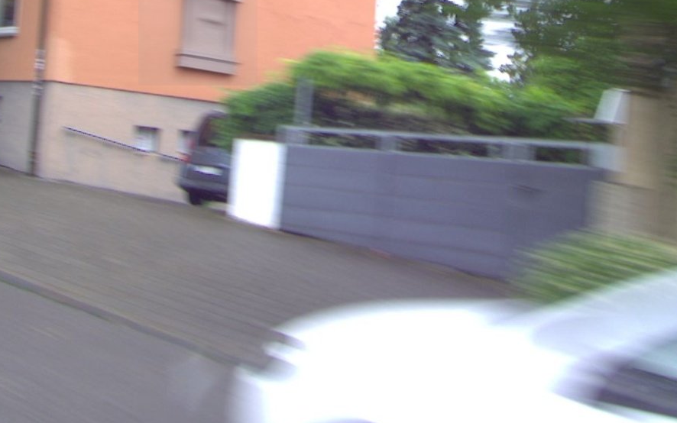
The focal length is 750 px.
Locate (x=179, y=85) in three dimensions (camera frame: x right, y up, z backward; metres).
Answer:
(-3.43, 2.62, -16.04)

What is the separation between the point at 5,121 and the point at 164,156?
315 centimetres

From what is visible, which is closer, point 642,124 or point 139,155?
point 642,124

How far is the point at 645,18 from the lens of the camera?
3840mm

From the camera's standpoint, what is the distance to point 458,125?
1612 centimetres

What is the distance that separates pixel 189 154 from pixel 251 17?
4.58 metres

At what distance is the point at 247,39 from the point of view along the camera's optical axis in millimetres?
17409

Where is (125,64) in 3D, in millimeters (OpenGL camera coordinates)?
(-4278, 2859, -14996)

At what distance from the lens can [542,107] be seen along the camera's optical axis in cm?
1677

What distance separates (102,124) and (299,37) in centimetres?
598

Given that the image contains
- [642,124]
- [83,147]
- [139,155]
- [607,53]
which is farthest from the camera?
[139,155]

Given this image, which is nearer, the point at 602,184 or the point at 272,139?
the point at 602,184

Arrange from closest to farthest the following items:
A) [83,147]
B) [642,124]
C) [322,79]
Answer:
[642,124] → [322,79] → [83,147]

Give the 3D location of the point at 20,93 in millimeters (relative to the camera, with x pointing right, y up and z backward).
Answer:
(-6211, 2232, -14654)

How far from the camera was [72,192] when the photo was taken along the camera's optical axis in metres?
13.1

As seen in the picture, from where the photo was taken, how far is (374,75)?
38.9 feet

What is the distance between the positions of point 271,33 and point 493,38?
42.2ft

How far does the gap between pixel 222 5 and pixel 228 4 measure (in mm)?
149

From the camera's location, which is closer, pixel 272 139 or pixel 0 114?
pixel 272 139

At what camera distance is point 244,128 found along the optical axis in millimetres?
11432

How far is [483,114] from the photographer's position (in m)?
15.5

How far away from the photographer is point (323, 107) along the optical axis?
1133 cm

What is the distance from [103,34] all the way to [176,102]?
2152 millimetres
